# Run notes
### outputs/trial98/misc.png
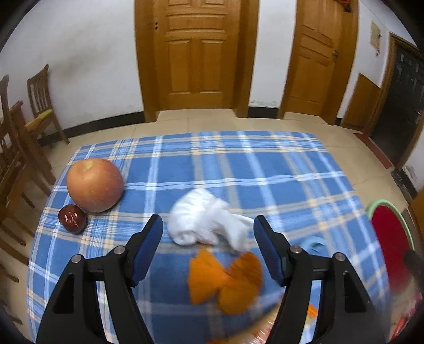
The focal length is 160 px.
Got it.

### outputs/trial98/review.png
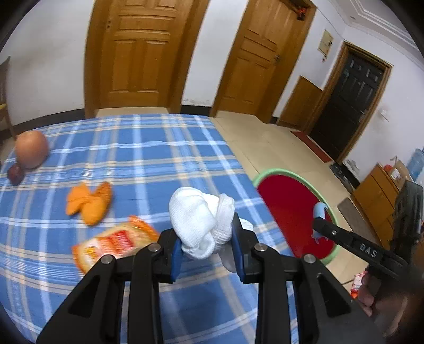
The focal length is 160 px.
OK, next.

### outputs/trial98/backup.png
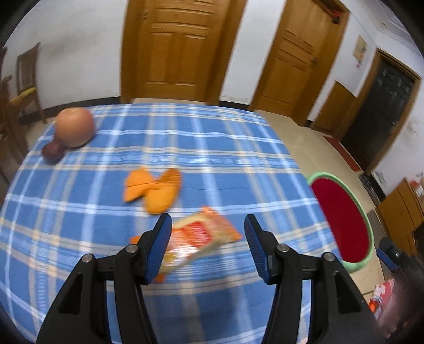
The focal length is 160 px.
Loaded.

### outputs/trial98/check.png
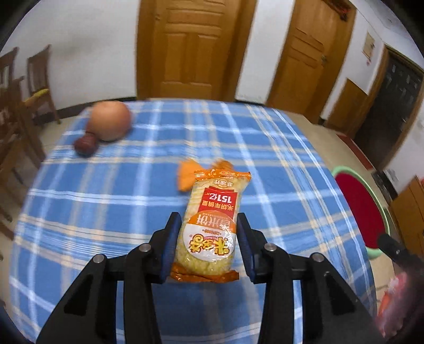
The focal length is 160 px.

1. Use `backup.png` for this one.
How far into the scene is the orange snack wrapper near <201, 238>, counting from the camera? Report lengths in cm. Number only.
14.2
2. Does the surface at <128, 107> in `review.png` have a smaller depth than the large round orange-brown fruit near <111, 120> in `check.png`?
No.
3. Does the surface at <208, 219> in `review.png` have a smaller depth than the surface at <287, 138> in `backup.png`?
Yes.
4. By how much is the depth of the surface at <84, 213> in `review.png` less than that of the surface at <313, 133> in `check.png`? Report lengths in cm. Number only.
153.0
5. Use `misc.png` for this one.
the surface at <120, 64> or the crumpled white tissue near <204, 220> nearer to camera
crumpled white tissue near <204, 220>
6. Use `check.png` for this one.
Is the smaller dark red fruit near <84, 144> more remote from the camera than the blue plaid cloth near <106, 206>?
Yes.
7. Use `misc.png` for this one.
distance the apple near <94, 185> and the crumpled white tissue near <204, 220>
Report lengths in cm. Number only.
12.6
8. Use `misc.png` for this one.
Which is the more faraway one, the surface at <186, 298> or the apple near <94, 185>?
apple near <94, 185>
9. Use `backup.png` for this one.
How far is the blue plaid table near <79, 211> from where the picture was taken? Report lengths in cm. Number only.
14.3
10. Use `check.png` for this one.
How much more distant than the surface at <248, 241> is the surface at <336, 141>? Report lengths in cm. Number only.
165.8
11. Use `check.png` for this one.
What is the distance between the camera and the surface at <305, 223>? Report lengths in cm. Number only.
18.2
